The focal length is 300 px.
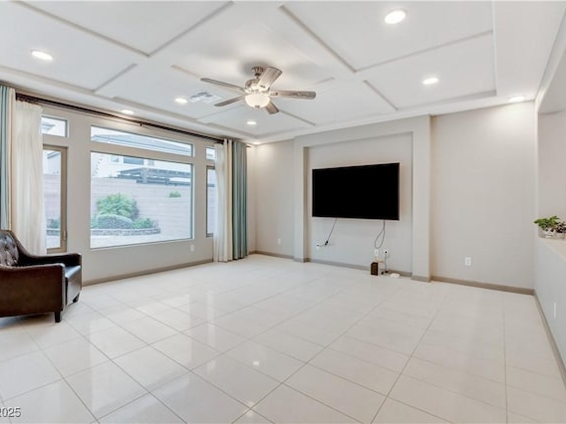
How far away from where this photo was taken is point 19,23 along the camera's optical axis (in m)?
2.47

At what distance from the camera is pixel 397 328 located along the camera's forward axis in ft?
9.95

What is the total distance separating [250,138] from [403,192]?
337 cm

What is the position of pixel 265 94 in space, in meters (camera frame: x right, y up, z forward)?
(-0.19, 1.29, 3.29)

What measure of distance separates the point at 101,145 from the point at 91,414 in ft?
13.2

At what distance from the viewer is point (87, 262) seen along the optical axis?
453 cm

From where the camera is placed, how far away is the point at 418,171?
4891 millimetres

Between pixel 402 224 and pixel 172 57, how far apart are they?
168 inches

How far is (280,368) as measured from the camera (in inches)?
91.1

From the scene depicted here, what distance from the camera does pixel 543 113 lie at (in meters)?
3.74

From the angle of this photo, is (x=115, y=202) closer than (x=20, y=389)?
No

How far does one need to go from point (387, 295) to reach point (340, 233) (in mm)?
1983

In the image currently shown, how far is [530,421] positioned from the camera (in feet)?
5.76

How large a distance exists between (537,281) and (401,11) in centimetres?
368

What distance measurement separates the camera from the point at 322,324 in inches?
124

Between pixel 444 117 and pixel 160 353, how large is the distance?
5.02m

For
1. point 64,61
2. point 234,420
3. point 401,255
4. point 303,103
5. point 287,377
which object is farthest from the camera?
point 401,255

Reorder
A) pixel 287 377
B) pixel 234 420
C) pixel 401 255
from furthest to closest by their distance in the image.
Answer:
pixel 401 255 > pixel 287 377 > pixel 234 420

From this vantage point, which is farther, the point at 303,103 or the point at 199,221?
the point at 199,221

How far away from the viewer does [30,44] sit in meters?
2.80

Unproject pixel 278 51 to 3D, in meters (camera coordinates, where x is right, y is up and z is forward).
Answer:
(-0.04, 1.54, 2.88)

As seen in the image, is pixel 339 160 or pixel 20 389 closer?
pixel 20 389

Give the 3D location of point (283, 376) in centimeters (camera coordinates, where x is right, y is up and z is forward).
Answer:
(0, -121, 221)
